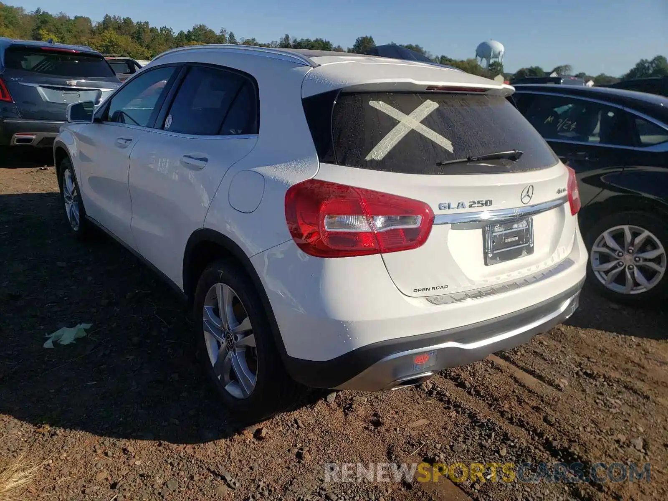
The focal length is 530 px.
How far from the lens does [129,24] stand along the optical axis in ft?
233

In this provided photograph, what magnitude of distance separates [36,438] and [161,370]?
0.76 metres

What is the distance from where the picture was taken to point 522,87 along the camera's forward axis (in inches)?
218

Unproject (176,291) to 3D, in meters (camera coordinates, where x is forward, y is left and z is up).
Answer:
(3.26, 0.97, -0.25)

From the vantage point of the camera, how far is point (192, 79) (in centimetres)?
331

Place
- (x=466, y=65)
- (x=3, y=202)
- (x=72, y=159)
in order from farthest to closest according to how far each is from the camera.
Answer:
(x=466, y=65), (x=3, y=202), (x=72, y=159)

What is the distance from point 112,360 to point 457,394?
2096mm

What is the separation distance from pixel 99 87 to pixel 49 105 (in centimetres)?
86

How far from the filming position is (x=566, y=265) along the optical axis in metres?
2.78

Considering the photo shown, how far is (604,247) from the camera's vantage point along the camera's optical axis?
4.50 meters

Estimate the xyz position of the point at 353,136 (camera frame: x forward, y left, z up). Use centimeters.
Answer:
(227, -8, 49)

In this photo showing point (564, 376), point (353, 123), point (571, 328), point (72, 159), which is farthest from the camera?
point (72, 159)

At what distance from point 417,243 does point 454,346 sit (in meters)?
0.49

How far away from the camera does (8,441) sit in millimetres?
2549

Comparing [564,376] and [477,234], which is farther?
[564,376]

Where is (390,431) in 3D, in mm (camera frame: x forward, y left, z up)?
(2766, -297, -942)

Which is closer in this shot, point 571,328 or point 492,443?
point 492,443

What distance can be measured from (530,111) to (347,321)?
4.11 meters

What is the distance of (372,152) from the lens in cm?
224

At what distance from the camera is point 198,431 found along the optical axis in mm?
2715

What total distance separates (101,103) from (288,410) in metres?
3.12

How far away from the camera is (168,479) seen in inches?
94.2

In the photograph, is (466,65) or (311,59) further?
(466,65)
